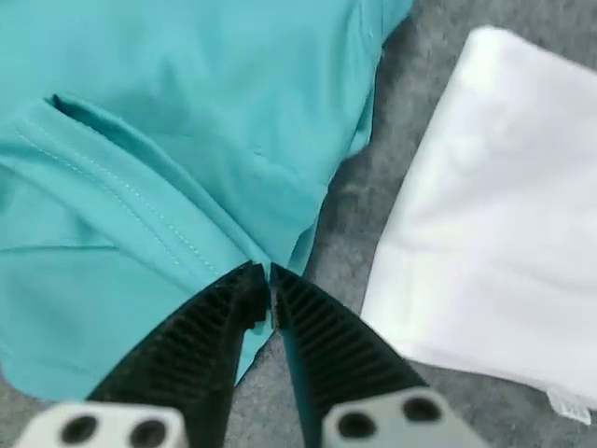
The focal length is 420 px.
Tell me the distance from the camera to the surface at (x=291, y=319). (Unit: centimeters) No need to be exact. Format: JSON

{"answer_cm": 11}

I'd like the distance from the camera to the surface at (x=117, y=351). (Unit: centimeters) No need to be exact. Format: JSON

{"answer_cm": 18}

How far does the surface at (x=240, y=322) lie from the point of view of this shot? (Unit: centimeters) No need to be exact. Format: JSON

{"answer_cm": 11}

If I'm looking through this camera, how far away is the surface at (x=274, y=91)? (Unit: centimeters) No need to be exact. Format: JSON

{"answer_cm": 17}

